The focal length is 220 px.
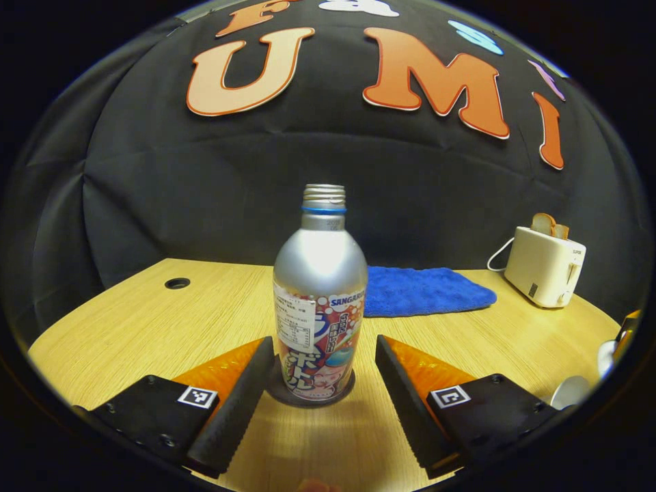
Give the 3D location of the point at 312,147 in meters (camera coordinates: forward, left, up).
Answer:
(0.368, 0.027, 0.207)

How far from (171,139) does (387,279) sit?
576mm

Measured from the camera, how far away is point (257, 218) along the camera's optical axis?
42.4cm

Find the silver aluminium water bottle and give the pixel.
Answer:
[319,301]

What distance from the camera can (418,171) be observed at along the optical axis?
15.07 inches

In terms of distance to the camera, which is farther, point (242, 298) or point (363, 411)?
point (242, 298)

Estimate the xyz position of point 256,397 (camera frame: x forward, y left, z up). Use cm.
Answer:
(9.3, 4.0, -9.9)

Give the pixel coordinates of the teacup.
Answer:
[570,391]

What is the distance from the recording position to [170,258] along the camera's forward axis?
46.2 centimetres

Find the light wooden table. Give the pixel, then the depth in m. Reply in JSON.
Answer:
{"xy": [156, 321], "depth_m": 0.222}

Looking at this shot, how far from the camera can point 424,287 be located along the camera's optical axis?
351 millimetres

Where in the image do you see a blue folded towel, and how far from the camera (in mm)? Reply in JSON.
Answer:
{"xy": [426, 290], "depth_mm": 340}

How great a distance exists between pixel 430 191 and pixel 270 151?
328 mm

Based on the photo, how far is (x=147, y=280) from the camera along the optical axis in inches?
13.27

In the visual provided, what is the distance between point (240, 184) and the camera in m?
0.396

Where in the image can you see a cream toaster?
(542,265)

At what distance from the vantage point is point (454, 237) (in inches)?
17.66

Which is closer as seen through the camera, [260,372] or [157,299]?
[260,372]

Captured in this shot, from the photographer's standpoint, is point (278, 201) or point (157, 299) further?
point (278, 201)

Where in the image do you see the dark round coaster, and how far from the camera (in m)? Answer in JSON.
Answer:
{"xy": [309, 400], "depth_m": 0.141}

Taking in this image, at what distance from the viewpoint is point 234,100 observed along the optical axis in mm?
322

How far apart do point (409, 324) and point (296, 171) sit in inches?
13.73

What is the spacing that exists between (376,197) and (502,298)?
355 millimetres
